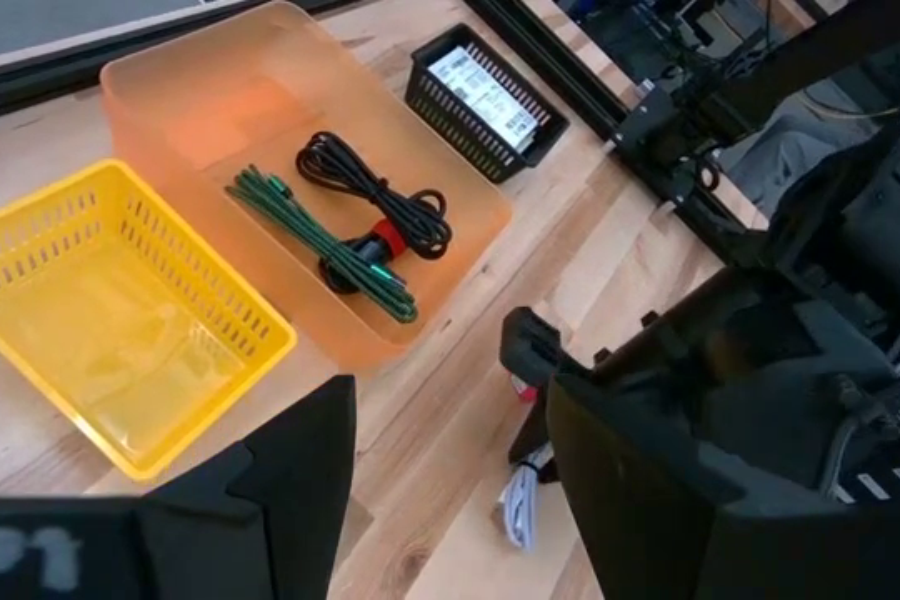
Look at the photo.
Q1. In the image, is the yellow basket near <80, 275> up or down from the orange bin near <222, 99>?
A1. down

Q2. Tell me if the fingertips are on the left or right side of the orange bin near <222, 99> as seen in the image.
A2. right

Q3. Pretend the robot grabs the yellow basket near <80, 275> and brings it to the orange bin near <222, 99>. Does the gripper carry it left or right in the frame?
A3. right

